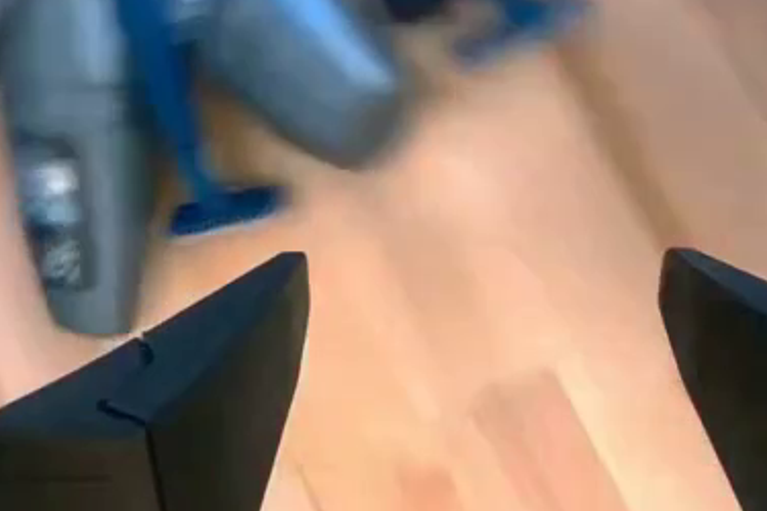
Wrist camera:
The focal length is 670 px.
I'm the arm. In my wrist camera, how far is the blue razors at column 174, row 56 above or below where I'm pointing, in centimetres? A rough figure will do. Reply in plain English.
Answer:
In the wrist camera image, the vertical offset of the blue razors at column 174, row 56 from the gripper's pointing line is 2cm up.
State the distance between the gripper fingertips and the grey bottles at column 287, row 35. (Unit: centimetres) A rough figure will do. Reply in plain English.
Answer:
Right now, the grey bottles at column 287, row 35 is 11cm from the gripper tips.
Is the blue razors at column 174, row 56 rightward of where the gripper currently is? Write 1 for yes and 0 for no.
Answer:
0
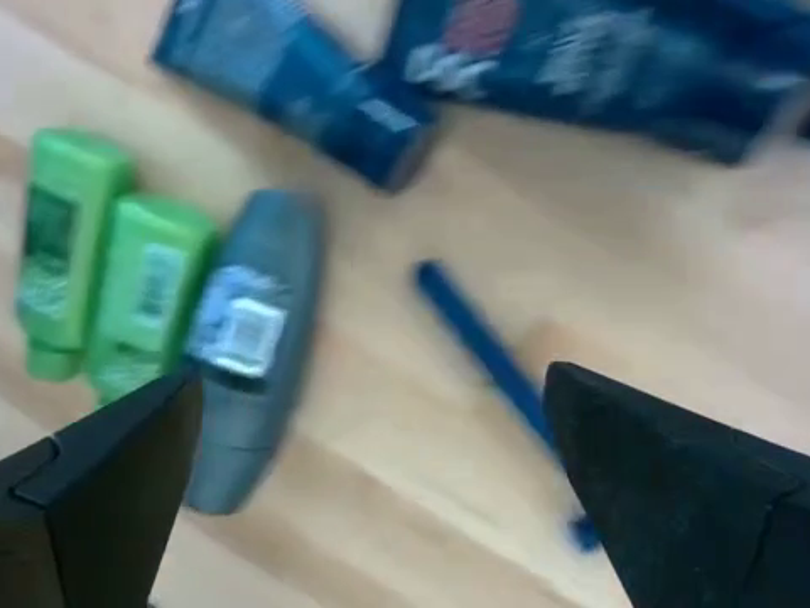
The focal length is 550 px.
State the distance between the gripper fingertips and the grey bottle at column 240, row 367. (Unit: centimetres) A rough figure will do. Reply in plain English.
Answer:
Right now, the grey bottle at column 240, row 367 is 8cm from the gripper tips.
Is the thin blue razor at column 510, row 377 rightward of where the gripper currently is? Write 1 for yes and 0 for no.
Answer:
1
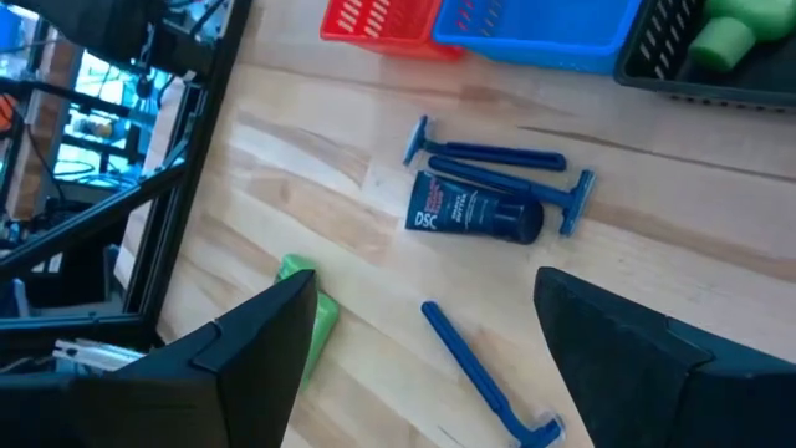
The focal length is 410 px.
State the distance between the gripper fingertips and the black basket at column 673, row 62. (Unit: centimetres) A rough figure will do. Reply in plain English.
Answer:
Right now, the black basket at column 673, row 62 is 20cm from the gripper tips.
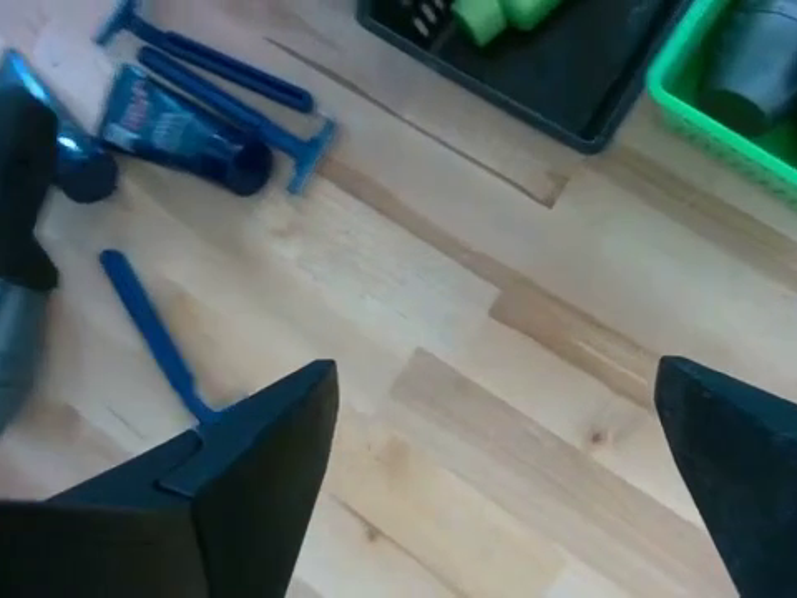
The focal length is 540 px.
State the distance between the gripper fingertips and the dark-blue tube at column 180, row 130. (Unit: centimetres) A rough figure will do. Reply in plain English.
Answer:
Right now, the dark-blue tube at column 180, row 130 is 23cm from the gripper tips.
